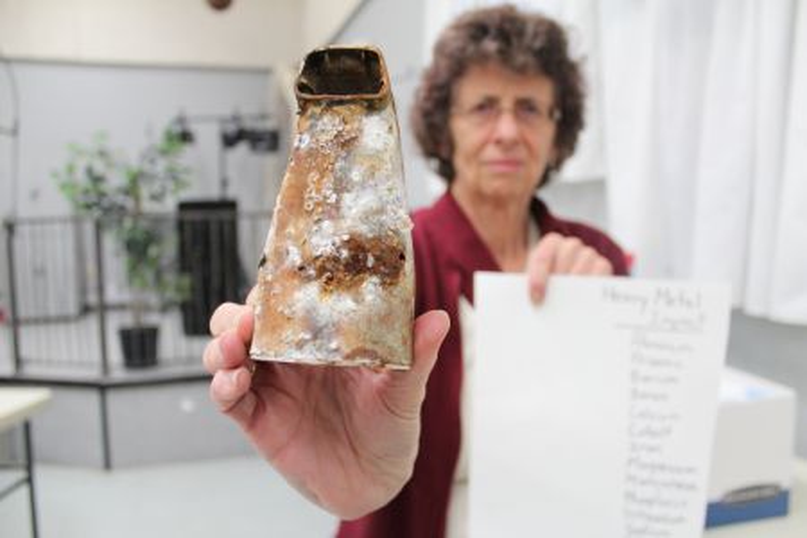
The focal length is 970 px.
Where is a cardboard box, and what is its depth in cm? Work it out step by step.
Position in the image: (752, 451)
Endpoints: (743, 520), (759, 377)
Apparent size = √((759 − 743)² + (520 − 377)²) = 144 px
Real size ≈ 27.3 cm
Depth = focal length × real size ÷ apparent size = 970 × 27.3 ÷ 144 = 183.9 cm
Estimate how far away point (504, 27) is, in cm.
197.4
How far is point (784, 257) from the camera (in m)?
2.013
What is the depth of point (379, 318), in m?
1.242
